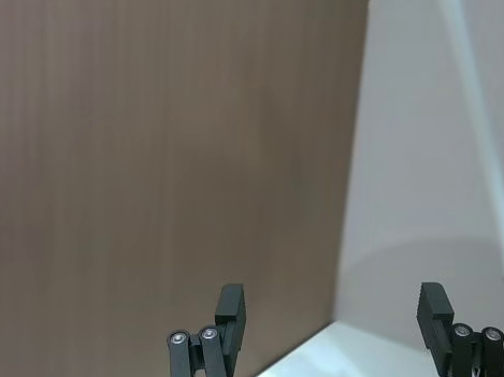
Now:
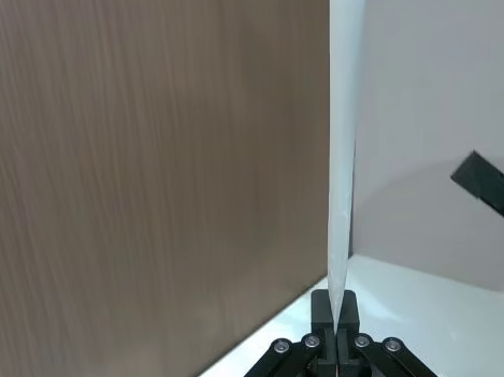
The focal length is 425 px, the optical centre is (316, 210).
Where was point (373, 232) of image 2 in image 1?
[356, 300]
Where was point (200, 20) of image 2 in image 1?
[232, 88]
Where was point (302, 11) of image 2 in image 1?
[316, 90]
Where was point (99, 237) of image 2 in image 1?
[112, 275]
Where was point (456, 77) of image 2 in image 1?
[445, 163]
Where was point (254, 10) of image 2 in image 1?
[276, 85]
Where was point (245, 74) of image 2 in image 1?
[262, 139]
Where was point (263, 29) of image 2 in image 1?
[282, 102]
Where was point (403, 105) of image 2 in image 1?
[395, 183]
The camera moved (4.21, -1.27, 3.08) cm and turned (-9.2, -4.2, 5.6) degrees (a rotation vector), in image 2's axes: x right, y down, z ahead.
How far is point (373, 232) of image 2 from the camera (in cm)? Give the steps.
Same point in image 1: (356, 300)
Lens distortion: small
With the camera's turn undone = (356, 300) rotated by (9.2, 4.2, -5.6) degrees = (392, 225)
Disparity in x = 392 - 373 = 19 px
Pixels from centre = 392 - 316 = 76 px
Depth = (focal length * move right - pixels from centre * move ahead) / disparity = (425 * 4.21 - 76 * 3.08) / 19 = (1789.25 - 234.08) / 19 = 1555.17 / 19 = 81.9 cm
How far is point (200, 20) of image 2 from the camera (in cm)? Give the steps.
Same point in image 1: (232, 88)
Lens distortion: small
With the camera's turn undone = (232, 88) rotated by (9.2, 4.2, -5.6) degrees = (245, 20)
Disparity in x = 245 - 200 = 45 px
Pixels from centre = 245 - 316 = -71 px
Depth = (focal length * move right - pixels from centre * move ahead) / disparity = (425 * 4.21 - (-71) * 3.08) / 45 = (1789.25 - (-218.68)) / 45 = 2007.93 / 45 = 44.6 cm
